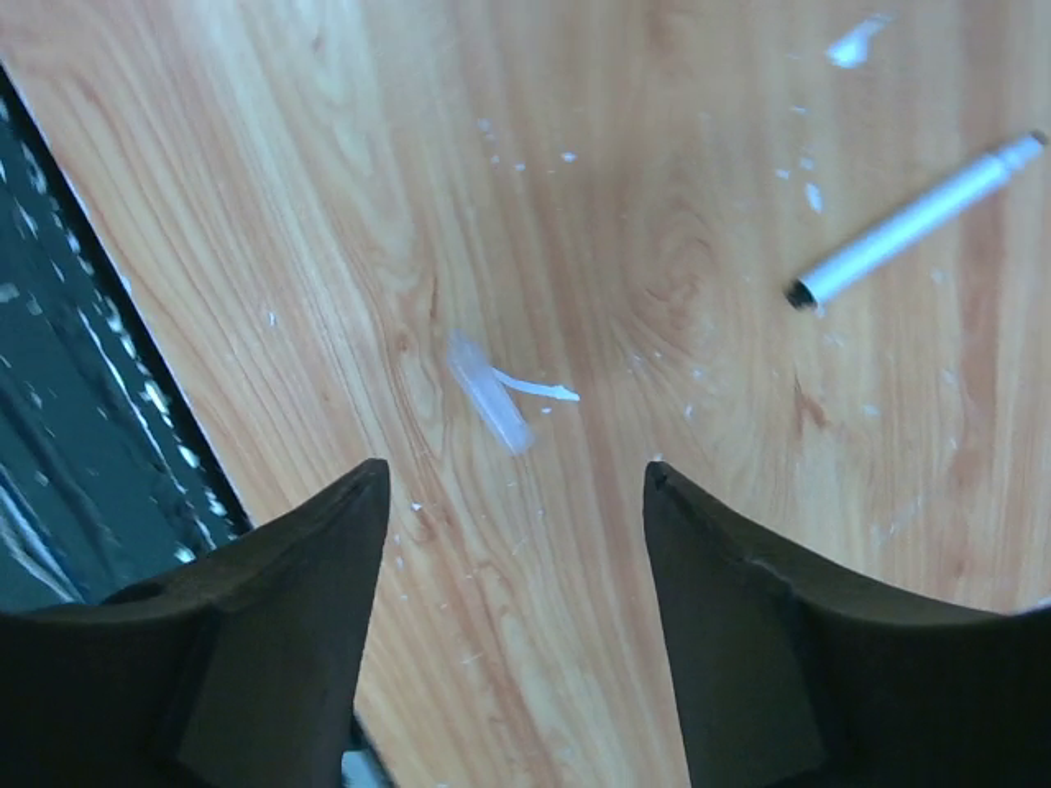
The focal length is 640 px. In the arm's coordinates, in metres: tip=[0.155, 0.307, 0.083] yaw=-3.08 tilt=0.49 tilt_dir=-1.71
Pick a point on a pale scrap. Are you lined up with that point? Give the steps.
Pale scrap: at (490, 391)
Spot straight below the gripper: (479, 371)
Error right in the picture ~ 0.004 m
Error up in the picture ~ -0.007 m
Picture right, in the arm's axes = (cos(yaw), sin(yaw)) = (cos(-3.08), sin(-3.08)) = (-0.998, -0.062)
Picture up, in the arm's axes = (-sin(yaw), cos(yaw)) = (0.062, -0.998)
Move = error right * picture right + error up * picture up = 0.004 * (-0.998, -0.062) + (-0.007) * (0.062, -0.998) = (-0.004, 0.007) m
Goal = tip + move = (0.155, 0.307) + (-0.004, 0.007) = (0.151, 0.314) m
Length of the move = sqrt((-0.004)**2 + 0.007**2) = 0.008 m
Lined up (within 0.02 m)? 0.008 < 0.02, so yes
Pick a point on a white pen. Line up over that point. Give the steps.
White pen: at (912, 222)
Spot straight below the gripper: (479, 371)
Error right in the picture ~ 0.134 m
Error up in the picture ~ 0.049 m
Picture right, in the arm's axes = (cos(yaw), sin(yaw)) = (cos(-3.08), sin(-3.08)) = (-0.998, -0.062)
Picture up, in the arm's axes = (-sin(yaw), cos(yaw)) = (0.062, -0.998)
Move = error right * picture right + error up * picture up = 0.134 * (-0.998, -0.062) + 0.049 * (0.062, -0.998) = (-0.131, -0.057) m
Goal = tip + move = (0.155, 0.307) + (-0.131, -0.057) = (0.024, 0.250) m
Length of the move = sqrt((-0.131)**2 + (-0.057)**2) = 0.143 m
Already lined up (within 0.02 m)? 0.143 >= 0.02, so no
